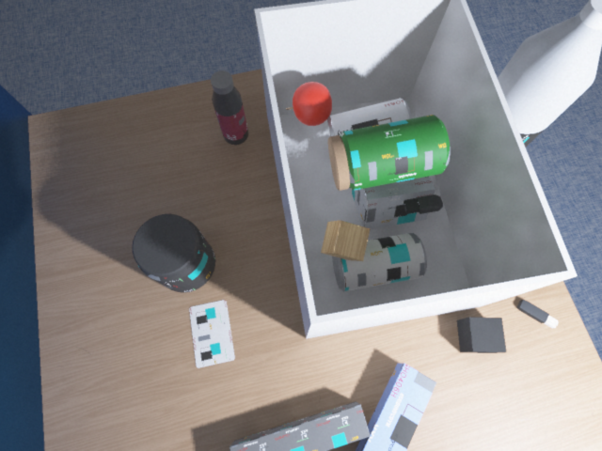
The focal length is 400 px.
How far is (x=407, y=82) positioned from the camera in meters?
0.669

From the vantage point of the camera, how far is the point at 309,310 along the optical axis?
0.372 metres

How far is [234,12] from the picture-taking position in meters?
1.651

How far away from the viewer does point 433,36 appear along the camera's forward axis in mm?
578

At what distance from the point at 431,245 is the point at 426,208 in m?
0.099

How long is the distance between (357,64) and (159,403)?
56.2 centimetres

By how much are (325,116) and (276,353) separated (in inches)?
13.49

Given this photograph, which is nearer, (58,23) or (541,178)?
(541,178)

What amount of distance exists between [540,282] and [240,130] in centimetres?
46.5

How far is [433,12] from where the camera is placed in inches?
21.10

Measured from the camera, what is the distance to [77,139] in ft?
2.228

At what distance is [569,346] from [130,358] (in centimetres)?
62.5

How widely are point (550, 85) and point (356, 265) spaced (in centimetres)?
30.4

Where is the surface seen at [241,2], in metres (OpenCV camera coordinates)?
(-0.246, -0.925, 1.669)

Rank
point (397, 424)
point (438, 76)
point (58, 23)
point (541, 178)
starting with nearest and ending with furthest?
1. point (397, 424)
2. point (438, 76)
3. point (541, 178)
4. point (58, 23)

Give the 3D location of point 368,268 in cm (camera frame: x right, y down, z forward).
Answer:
(9.1, 5.8, 54.3)

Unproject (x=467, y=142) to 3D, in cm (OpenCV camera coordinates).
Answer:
(22.3, -11.2, 53.9)

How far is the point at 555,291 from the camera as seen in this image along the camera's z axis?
1.972ft

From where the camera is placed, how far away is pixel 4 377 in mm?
488

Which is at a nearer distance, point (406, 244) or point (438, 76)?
point (406, 244)

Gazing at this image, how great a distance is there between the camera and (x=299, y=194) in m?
0.646

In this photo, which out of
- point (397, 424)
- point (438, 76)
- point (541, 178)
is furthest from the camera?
point (541, 178)
